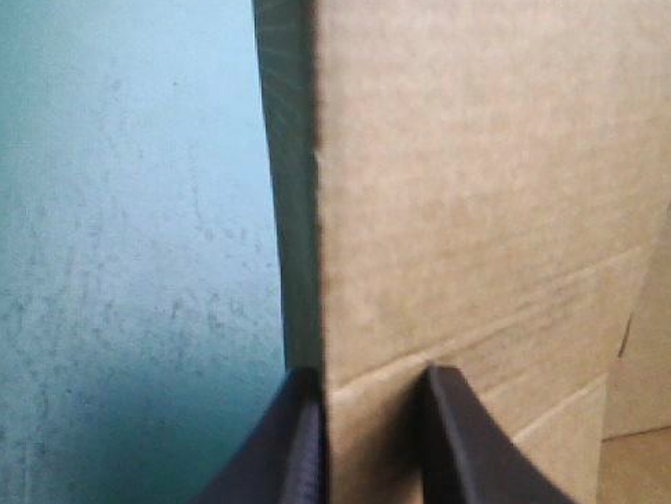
the spot at pixel (270, 477) camera distance (cm) = 8
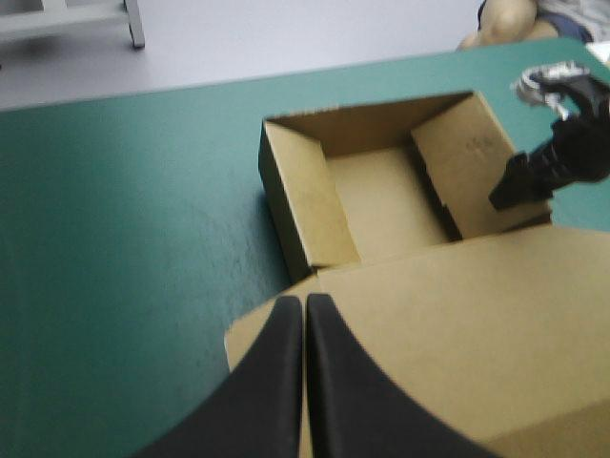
the spot at pixel (394, 141) camera distance (cm) = 67
